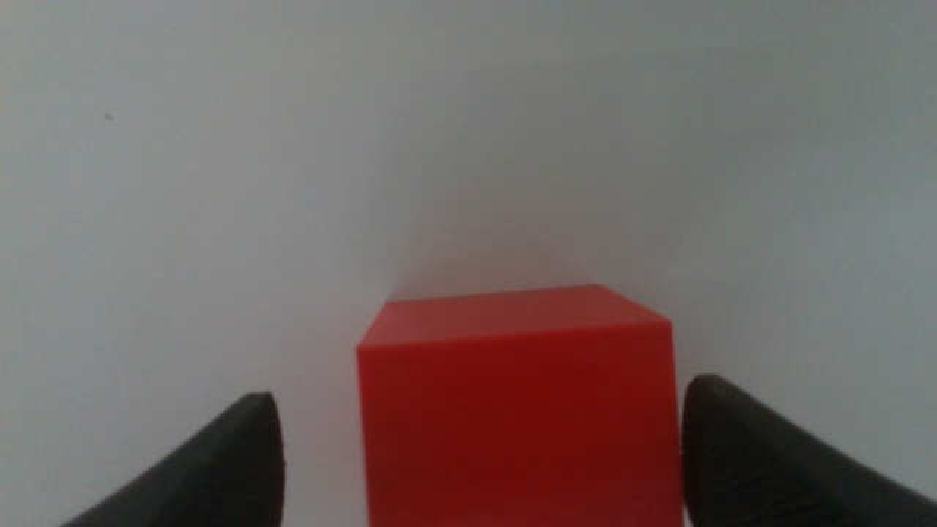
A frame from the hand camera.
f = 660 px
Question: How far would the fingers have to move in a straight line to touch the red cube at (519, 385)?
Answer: The fingertips are 0.5 inches from the red cube at (519, 385).

